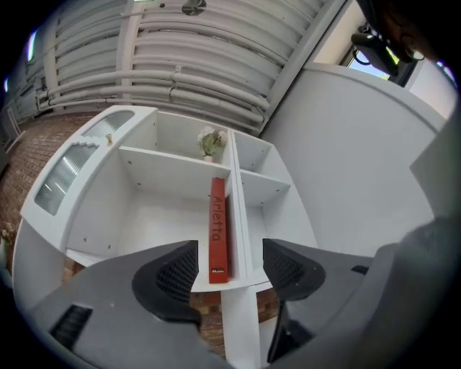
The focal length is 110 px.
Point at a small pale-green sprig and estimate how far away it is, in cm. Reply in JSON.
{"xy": [209, 143], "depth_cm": 48.8}
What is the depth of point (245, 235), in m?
0.247
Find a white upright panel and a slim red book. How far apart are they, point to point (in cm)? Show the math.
White upright panel: at (238, 215), depth ≈ 27.3 cm
Slim red book: at (218, 228), depth ≈ 22.9 cm
Offset in the image plane ≈ 5.0 cm
Depth offset = 27.3 - 22.9 = 4.4 cm
Total distance = sqrt(offset in the image plane^2 + depth offset^2) = sqrt(5.0^2 + 4.4^2) = 6.7 cm
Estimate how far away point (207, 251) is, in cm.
40.0
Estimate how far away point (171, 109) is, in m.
0.961
